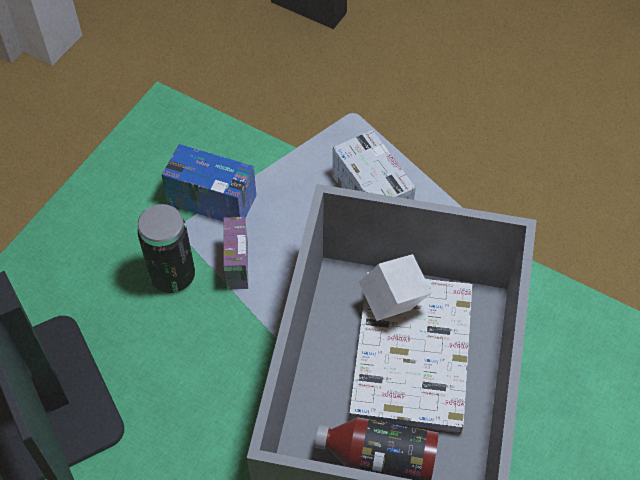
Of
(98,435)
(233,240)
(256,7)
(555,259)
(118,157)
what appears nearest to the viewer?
(98,435)

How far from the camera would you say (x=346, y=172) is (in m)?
1.545

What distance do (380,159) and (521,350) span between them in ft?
1.349

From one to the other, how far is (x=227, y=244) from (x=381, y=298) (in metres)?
0.238

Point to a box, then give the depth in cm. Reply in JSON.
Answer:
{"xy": [209, 184], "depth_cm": 151.1}

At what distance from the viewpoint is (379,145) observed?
1.554 meters

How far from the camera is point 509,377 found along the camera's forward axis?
1240 millimetres

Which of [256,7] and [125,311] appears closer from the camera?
[125,311]

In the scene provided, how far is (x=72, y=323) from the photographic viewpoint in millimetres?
1464

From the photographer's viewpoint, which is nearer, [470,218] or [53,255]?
[470,218]

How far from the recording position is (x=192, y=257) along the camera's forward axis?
148.5 cm

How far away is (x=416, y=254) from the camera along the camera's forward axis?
1472 millimetres

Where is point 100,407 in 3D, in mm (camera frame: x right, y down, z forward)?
(-299, 228, 1393)

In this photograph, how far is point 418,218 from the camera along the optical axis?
1396 millimetres

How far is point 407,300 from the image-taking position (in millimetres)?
1382

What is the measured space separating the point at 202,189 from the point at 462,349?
1.461 feet

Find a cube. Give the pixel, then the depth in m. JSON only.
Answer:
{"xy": [394, 287], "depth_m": 1.383}

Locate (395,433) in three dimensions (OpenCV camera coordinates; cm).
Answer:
(9.7, 24.7, 130.8)

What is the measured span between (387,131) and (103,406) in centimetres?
143.2
